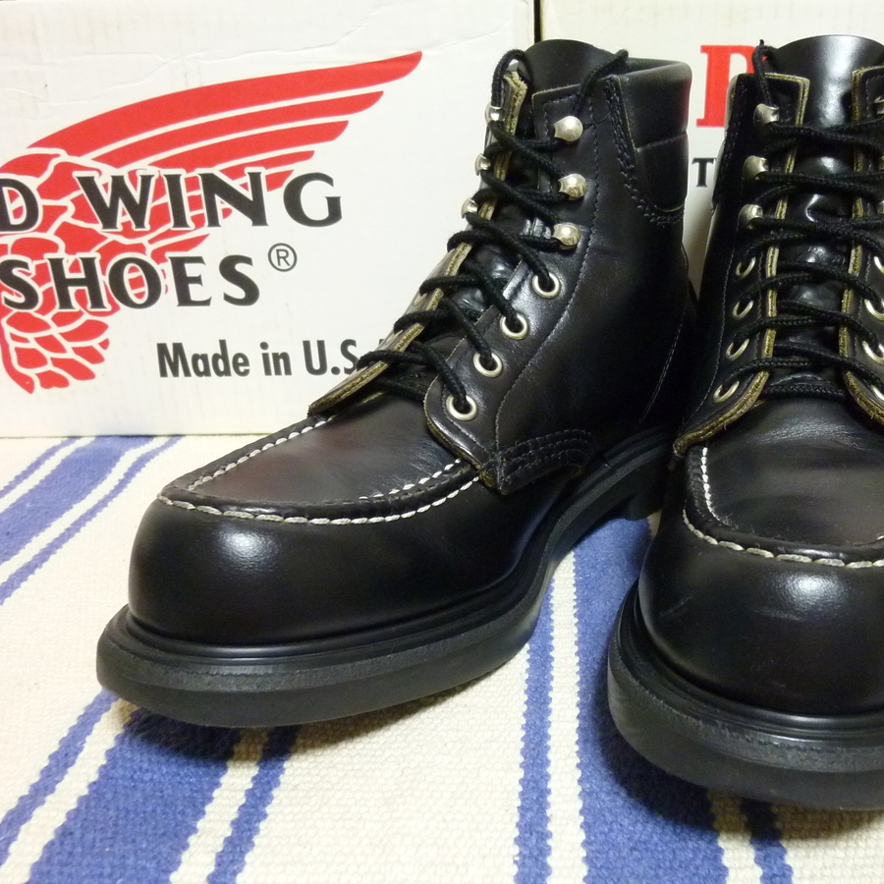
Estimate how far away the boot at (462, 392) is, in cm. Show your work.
Edges: (686, 64), (170, 715)
Real size ≈ 31.2 cm
Size in pixels = √((686 − 170)² + (715 − 64)²) = 831 px
Focal length ≈ 850 px
Distance from the camera = focal length × real size / size in pixels = 850 × 31.2 / 831 = 31.9 cm
